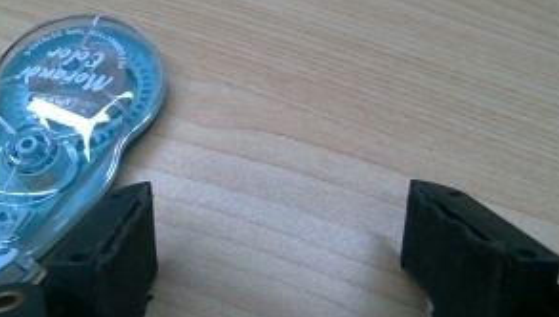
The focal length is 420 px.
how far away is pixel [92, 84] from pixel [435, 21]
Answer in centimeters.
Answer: 13 centimeters
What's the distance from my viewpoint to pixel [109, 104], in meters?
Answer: 0.12 meters
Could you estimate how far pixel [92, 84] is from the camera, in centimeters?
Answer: 12 centimeters
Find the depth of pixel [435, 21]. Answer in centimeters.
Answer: 16 centimeters
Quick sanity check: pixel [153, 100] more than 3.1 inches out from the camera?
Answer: yes
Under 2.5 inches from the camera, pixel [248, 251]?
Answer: no
